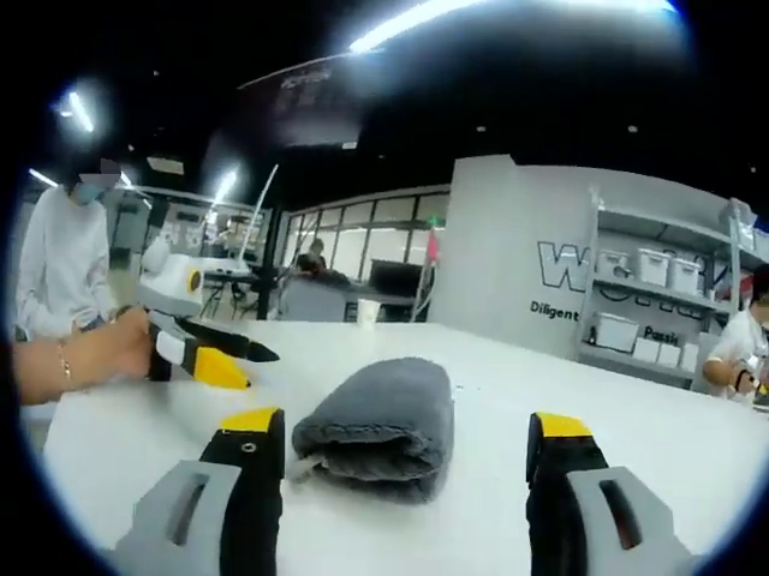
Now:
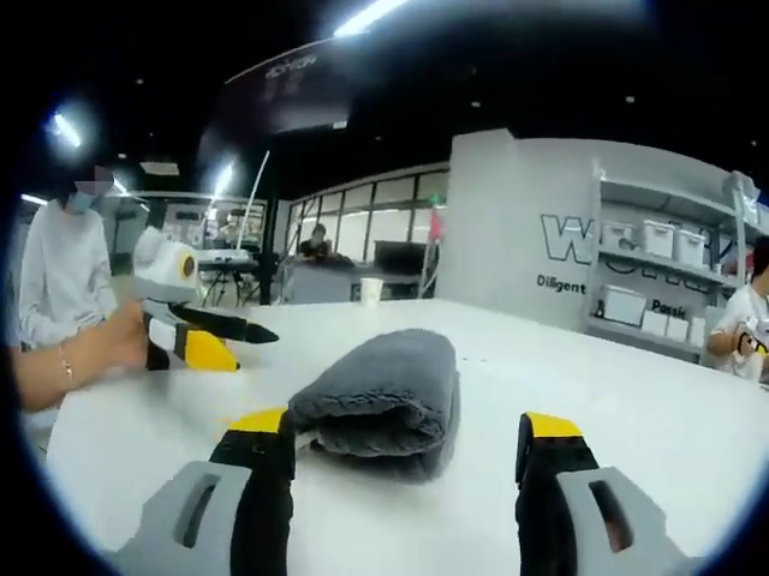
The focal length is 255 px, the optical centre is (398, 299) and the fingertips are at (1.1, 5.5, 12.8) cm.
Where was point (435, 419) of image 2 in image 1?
[435, 449]
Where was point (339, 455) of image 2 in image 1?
[342, 478]
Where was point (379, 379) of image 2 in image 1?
[385, 410]
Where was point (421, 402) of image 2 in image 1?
[421, 433]
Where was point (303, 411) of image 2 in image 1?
[308, 435]
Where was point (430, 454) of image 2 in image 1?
[427, 479]
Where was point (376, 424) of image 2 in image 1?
[378, 450]
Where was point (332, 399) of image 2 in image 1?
[339, 427]
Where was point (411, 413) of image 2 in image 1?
[412, 443]
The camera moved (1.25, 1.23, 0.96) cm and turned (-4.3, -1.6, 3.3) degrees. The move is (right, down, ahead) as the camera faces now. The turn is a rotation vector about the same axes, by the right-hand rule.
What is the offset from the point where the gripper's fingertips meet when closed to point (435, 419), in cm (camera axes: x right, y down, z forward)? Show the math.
In image 1: (435, 449)
Lens distortion: too large to triangulate
Depth: about 13.3 cm
Right of the camera: about 2.1 cm
Down from the camera: about 6.9 cm
From the fingertips = (right, down, depth) - fingertips = (2.1, 6.9, 13.3) - (1.1, 5.5, 12.8) = (1.0, 1.4, 0.5) cm
Would the fingertips close on that exact spot? maybe
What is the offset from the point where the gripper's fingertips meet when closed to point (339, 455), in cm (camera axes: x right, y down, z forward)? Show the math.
In image 1: (342, 478)
Lens distortion: large, but it has little effect on this depth
With the camera's turn undone = (342, 478) rotated by (4.3, 1.6, -3.3) degrees = (361, 453)
Disparity in x = 361 - 339 = 22 px
Pixels from centre = 361 - 398 = -37 px
Depth = (focal length * move right - pixels from centre * move ahead) / disparity = (255 * 1.25 - (-37) * 0.96) / 22 = (318.75 - (-35.52)) / 22 = 354.27 / 22 = 16.1 cm
Right of the camera: about -4.4 cm
Down from the camera: about 11.7 cm
From the fingertips = (right, down, depth) - fingertips = (-4.4, 11.7, 16.1) - (1.1, 5.5, 12.8) = (-5.5, 6.2, 3.3) cm
Would the fingertips close on that exact spot? no
